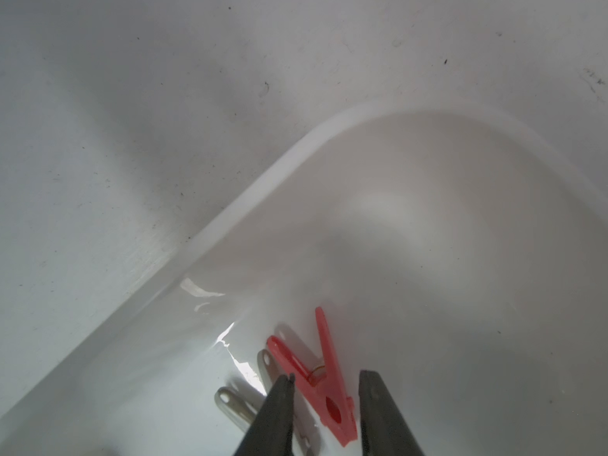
[INFO] the red peg forward separation from the jaw tips along the gripper's axis: 22 millimeters
[INFO] finger alignment to the red peg: Right: 5 millimeters, down: 34 millimeters
